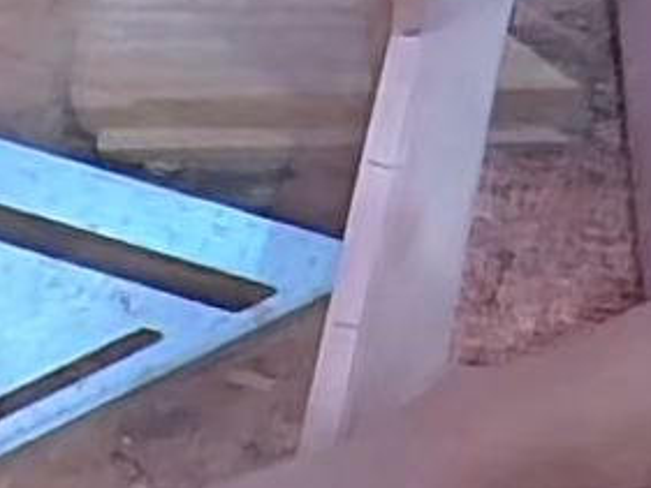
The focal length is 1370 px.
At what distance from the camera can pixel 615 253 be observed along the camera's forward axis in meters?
0.761

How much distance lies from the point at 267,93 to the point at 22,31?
21.2 centimetres

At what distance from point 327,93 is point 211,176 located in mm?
102

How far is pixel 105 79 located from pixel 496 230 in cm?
23.8

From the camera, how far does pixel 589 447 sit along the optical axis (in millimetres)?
454

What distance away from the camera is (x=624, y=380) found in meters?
0.461

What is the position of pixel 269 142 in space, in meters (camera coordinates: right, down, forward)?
(-0.033, -0.060, 0.811)

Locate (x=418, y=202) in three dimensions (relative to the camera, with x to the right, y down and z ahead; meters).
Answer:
(0.040, -0.018, 0.596)

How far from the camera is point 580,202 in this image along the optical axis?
0.779 meters

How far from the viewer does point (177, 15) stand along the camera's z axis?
2.593 feet

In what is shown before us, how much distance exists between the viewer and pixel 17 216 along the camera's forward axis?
2.591 ft

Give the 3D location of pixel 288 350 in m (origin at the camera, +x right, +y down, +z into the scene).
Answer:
(-0.021, 0.059, 0.766)

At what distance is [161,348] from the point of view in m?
0.758

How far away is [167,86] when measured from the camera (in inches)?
30.45

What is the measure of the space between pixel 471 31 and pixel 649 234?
0.182 metres

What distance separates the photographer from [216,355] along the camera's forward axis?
75.9cm
